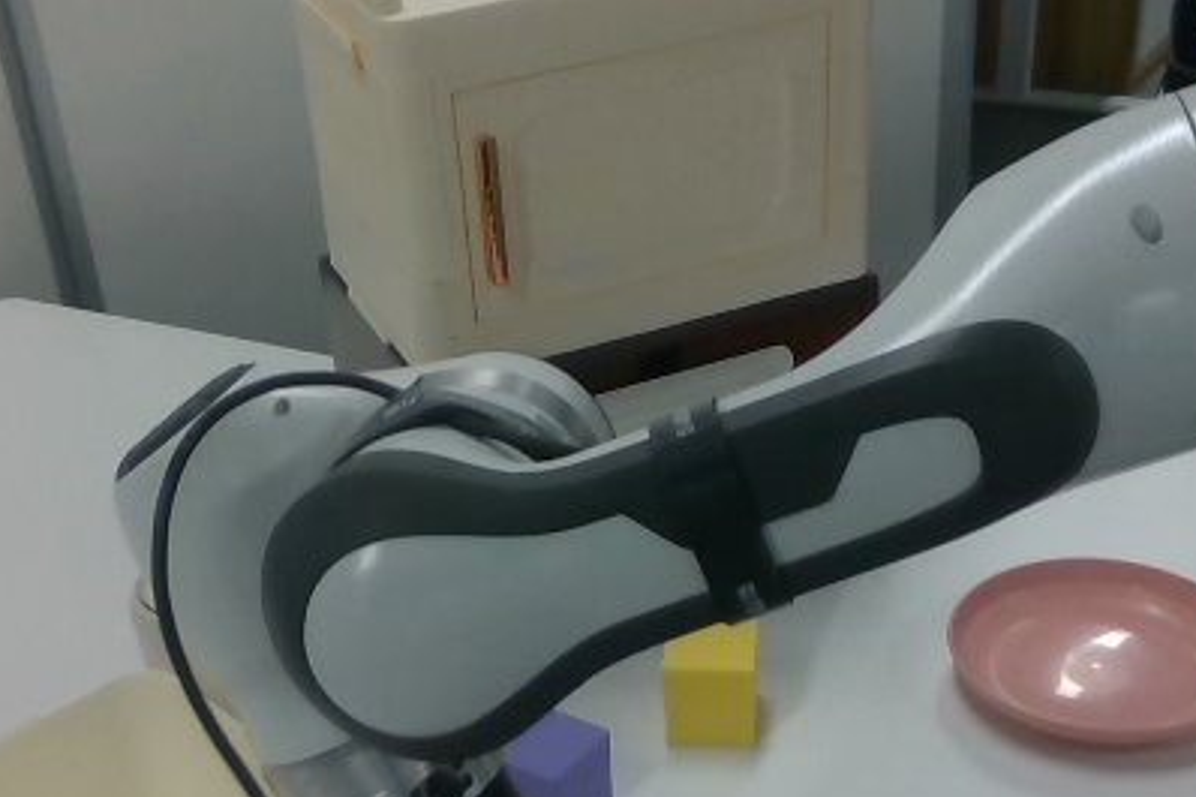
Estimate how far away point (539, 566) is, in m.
0.540
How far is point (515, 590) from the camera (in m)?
0.541
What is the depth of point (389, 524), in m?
0.543
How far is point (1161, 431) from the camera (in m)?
0.550
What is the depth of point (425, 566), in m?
0.539
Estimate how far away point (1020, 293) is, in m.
0.530
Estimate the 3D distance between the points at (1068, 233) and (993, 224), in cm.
2.4
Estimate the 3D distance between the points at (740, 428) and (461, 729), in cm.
12.6
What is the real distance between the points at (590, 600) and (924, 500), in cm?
10.1
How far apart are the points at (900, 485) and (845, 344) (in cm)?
4.6
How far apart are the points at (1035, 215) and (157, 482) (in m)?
0.306
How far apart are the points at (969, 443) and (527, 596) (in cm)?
13.5
